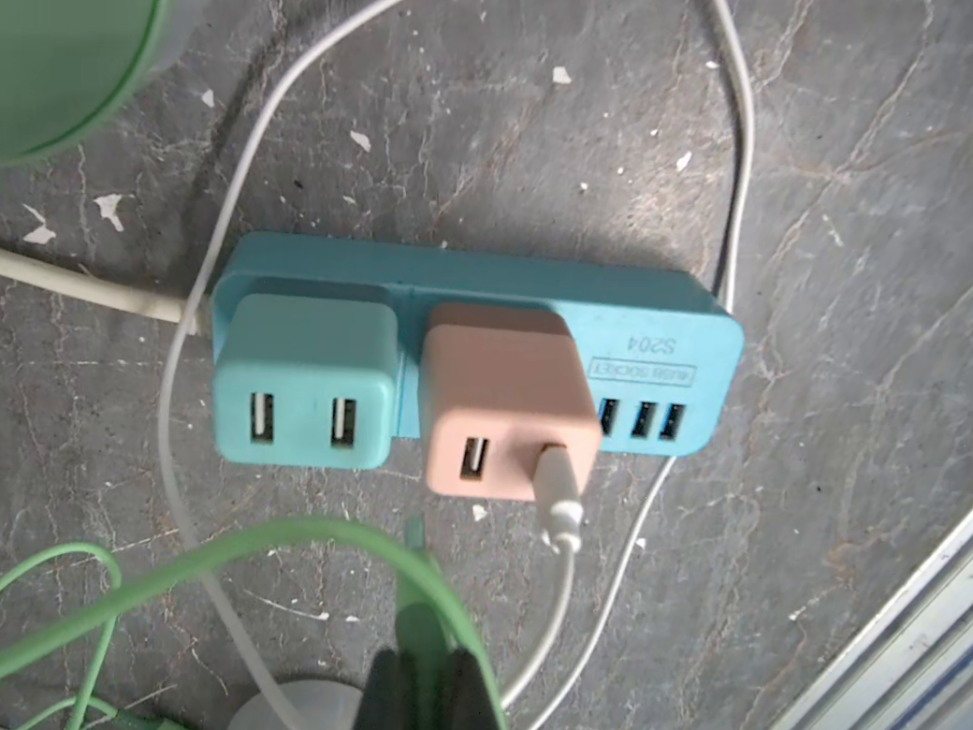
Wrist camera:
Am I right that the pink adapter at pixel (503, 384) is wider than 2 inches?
no
